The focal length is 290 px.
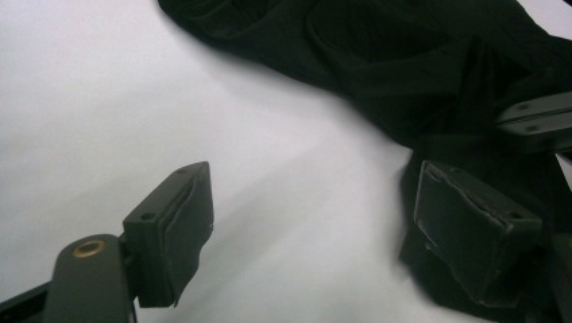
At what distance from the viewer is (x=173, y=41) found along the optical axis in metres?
0.179

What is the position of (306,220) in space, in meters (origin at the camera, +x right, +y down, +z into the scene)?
(0.010, 0.028, 0.143)

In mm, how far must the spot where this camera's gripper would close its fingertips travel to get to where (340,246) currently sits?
46

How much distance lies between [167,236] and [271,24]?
14.7 cm

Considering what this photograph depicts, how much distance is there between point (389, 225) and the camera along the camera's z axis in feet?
0.502

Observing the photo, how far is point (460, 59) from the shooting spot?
177mm

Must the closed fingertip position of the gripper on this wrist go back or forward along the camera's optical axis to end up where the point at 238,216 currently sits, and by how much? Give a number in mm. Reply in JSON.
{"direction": "forward", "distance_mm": 22}

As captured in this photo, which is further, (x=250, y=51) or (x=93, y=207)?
(x=250, y=51)

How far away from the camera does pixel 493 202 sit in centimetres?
6.9

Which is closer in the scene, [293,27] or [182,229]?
[182,229]

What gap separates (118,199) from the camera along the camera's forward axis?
0.125m

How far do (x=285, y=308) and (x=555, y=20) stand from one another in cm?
45.2

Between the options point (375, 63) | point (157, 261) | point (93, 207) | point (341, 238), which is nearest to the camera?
point (157, 261)

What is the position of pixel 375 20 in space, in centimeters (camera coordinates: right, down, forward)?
(6.3, -9.9, 20.4)

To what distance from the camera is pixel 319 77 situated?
0.587ft

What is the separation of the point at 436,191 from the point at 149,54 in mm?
166

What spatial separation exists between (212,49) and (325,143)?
9.3cm

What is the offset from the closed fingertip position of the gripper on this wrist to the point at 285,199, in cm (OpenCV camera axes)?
(-1.0, 1.1, 3.2)

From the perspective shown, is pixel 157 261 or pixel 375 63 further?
pixel 375 63

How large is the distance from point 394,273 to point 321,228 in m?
0.041

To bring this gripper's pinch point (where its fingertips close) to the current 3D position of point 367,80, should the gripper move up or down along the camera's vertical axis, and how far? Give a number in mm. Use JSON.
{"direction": "up", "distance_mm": 54}

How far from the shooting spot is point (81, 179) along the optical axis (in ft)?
0.412

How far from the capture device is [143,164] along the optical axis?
0.136 metres

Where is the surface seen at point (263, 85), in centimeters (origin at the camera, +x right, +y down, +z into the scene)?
(-1.4, -4.7, 18.0)

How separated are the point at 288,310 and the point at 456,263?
72 mm

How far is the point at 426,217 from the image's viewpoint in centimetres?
8.8

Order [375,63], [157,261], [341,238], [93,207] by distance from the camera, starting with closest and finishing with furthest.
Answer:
1. [157,261]
2. [93,207]
3. [341,238]
4. [375,63]
